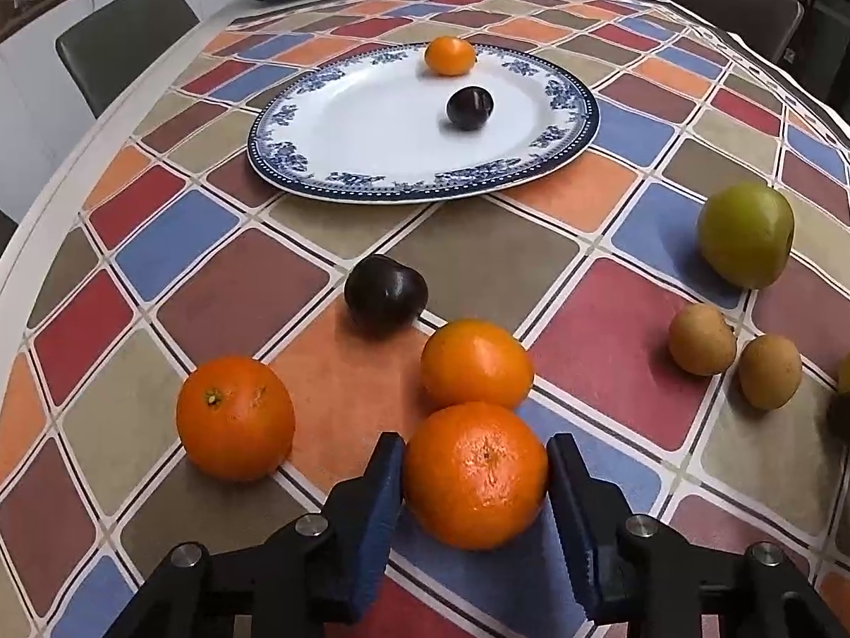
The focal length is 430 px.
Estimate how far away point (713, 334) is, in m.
0.136
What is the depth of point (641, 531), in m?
0.073
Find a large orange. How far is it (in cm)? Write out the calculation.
Pixel: (474, 471)
Edge pixels: (403, 476), (547, 476)
Apparent size = 547 - 403 = 144 px
True size ≈ 3.6 cm
Distance = focal length × true size / apparent size = 430 × 3.6 / 144 = 10.8 cm
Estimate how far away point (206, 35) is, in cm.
44.0
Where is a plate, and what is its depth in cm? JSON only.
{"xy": [360, 127], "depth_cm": 23.7}
